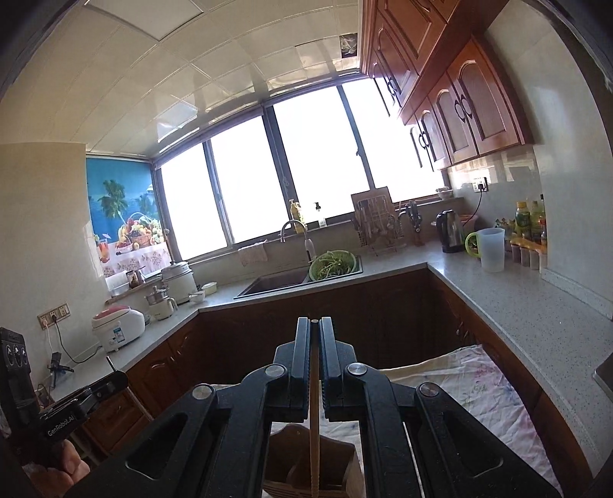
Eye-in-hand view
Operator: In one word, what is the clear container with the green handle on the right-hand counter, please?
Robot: Pitcher
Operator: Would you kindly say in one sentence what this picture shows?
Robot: The picture shows a kitchen with wooden cabinets, a light countertop and large windows, seen past a black gripper in the foreground.
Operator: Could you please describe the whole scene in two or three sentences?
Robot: This is a kitchen with a long, light speckled counter running around the walls beneath wide, bright windows and reddish-brown wooden cabinets. Various appliances, containers and bottles stand on the counter, along with a green basket near the sink. Black gripper parts fill the lower foreground, with a brown container and a patterned cloth behind them.
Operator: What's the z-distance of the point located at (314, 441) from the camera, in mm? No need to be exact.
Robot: 99
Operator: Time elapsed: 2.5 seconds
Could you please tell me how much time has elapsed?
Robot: 2.5 seconds
